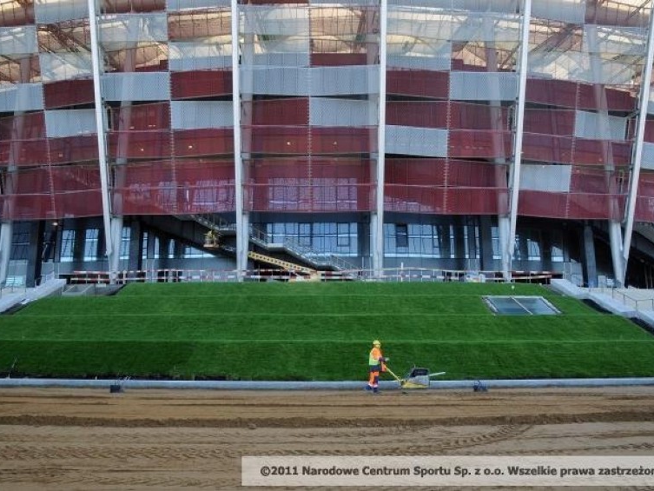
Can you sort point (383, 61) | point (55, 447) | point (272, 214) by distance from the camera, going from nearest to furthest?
1. point (55, 447)
2. point (383, 61)
3. point (272, 214)

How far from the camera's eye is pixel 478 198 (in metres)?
44.0

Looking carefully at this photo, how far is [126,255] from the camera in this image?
49982 millimetres

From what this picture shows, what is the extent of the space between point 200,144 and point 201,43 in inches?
272

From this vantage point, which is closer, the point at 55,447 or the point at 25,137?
the point at 55,447

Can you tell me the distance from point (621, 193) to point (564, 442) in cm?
3973

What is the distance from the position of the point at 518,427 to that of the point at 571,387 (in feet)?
24.7

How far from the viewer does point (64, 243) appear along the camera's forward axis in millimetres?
52105

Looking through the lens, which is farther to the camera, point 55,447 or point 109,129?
point 109,129

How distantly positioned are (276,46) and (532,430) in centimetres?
3701

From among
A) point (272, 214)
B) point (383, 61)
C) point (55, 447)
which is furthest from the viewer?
point (272, 214)

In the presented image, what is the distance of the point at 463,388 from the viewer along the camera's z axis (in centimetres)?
1762

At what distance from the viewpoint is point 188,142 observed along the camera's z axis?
4340 centimetres

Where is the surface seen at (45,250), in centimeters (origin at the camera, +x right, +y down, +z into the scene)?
(-2266, 42, 5206)

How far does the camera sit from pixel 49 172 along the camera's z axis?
44.9 m

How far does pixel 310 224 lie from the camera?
161 ft

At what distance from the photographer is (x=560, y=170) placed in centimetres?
4509

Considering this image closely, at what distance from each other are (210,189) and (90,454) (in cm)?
3517

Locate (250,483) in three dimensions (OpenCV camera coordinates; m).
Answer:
(-0.96, 2.98, 8.12)

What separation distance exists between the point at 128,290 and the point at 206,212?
10207mm

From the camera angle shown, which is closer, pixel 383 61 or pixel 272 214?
pixel 383 61

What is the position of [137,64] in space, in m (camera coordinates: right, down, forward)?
(-13.07, -12.47, 44.70)

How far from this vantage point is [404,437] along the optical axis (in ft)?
34.8
